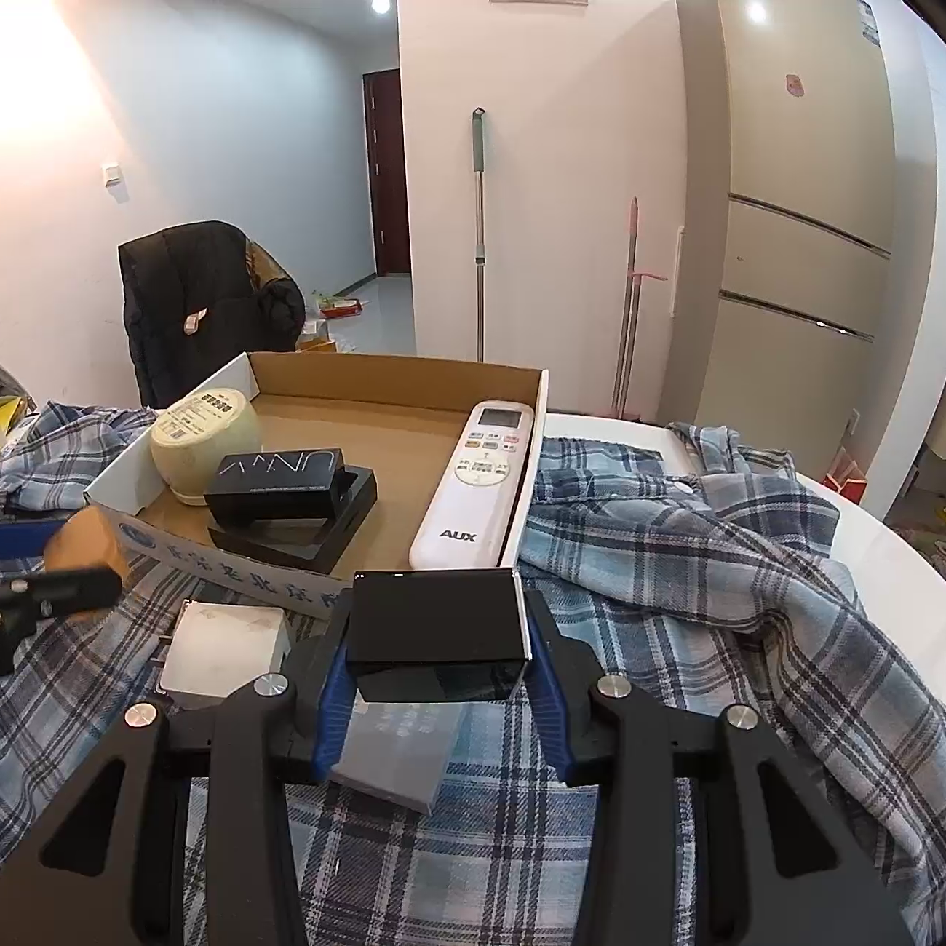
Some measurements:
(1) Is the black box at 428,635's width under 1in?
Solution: no
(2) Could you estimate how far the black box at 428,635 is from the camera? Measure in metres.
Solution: 0.098m
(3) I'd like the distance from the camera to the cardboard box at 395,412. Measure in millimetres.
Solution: 316mm
